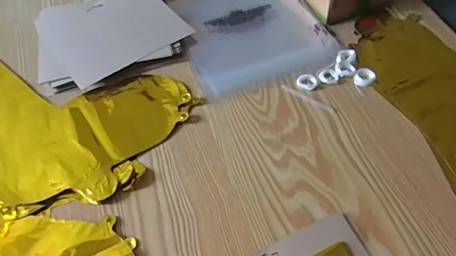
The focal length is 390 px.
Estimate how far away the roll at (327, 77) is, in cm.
54.4
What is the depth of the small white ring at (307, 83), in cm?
53.9
